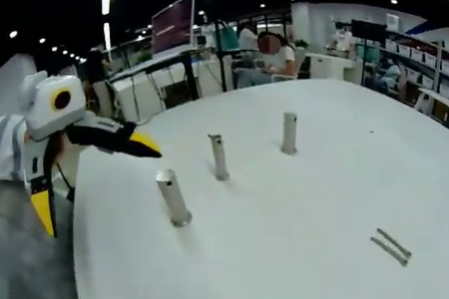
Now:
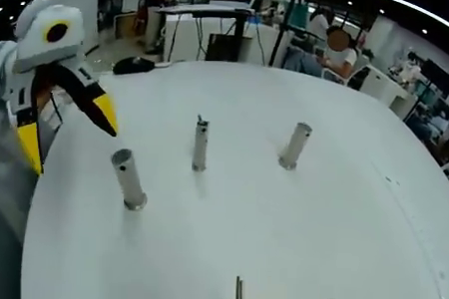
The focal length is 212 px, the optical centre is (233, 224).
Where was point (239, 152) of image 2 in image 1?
[248, 157]
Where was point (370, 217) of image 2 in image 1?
[373, 163]
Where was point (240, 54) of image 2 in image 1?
[198, 92]
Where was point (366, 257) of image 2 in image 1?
[387, 191]
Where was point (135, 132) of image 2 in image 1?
[151, 173]
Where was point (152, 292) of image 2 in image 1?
[232, 282]
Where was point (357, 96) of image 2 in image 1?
[313, 81]
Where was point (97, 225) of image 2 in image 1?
[153, 251]
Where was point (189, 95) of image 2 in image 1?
[180, 133]
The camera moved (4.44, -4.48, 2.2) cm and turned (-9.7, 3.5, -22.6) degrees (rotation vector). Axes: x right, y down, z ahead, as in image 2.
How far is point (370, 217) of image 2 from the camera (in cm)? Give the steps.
Same point in image 1: (373, 163)
Lens distortion: too large to triangulate
Depth by eye ≈ 26.4 cm
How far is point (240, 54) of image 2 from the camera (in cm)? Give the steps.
Same point in image 1: (198, 92)
Lens distortion: too large to triangulate
Depth by eye ≈ 163.4 cm
